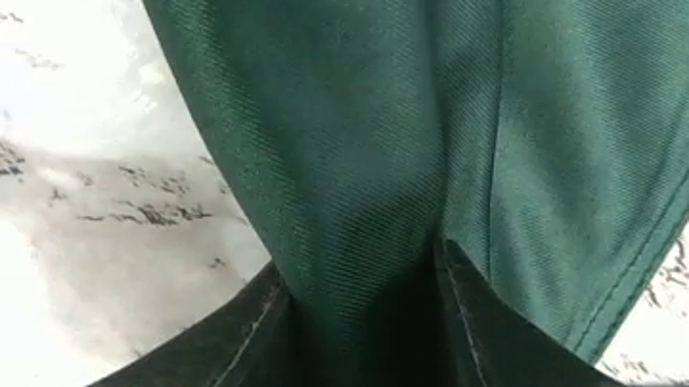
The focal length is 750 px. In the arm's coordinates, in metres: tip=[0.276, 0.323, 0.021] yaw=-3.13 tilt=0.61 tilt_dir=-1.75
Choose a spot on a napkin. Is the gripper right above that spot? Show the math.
Napkin: pixel (418, 22)
Spot straight below the gripper: (372, 258)
Error right in the image ≈ 0.009 m
Error up in the image ≈ 0.047 m
Image right, in the arm's axes = (cos(yaw), sin(yaw)) = (cos(-3.13), sin(-3.13)) = (-1.000, -0.012)
Image up, in the arm's axes = (-sin(yaw), cos(yaw)) = (0.012, -1.000)
Move = error right * image right + error up * image up = 0.009 * (-1.000, -0.012) + 0.047 * (0.012, -1.000) = (-0.008, -0.047) m
Target = tip + move = (0.276, 0.323) + (-0.008, -0.047) = (0.268, 0.276) m
Length of the move = sqrt((-0.008)^2 + (-0.047)^2) = 0.048 m
Lined up (within 0.02 m)? 0.048 >= 0.02, so no
